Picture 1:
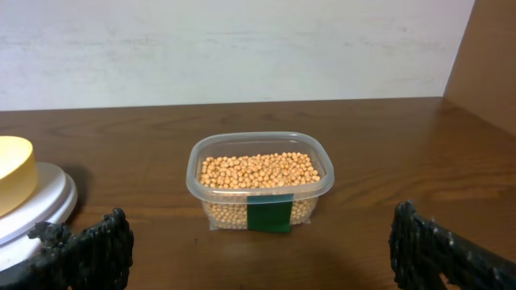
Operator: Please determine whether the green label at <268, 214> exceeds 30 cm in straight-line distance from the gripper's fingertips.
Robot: no
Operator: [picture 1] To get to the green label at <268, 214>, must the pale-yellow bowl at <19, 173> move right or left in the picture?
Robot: right
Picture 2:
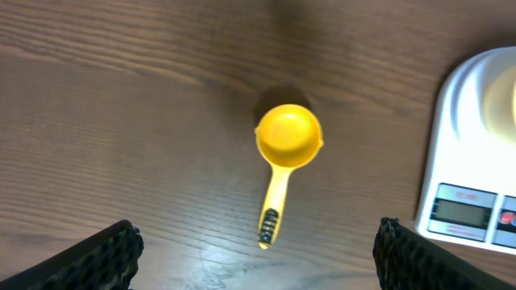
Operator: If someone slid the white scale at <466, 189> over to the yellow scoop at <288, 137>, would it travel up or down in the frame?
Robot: up
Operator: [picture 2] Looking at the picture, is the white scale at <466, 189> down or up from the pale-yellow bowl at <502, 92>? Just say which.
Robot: down
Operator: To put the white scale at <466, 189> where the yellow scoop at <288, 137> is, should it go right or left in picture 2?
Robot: left
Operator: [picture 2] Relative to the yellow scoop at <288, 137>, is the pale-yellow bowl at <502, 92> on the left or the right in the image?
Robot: right
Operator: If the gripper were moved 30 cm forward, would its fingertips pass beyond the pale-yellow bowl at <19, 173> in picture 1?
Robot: yes
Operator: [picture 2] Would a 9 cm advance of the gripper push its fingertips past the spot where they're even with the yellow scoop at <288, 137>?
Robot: no
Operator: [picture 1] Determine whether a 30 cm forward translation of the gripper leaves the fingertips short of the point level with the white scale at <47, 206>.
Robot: no
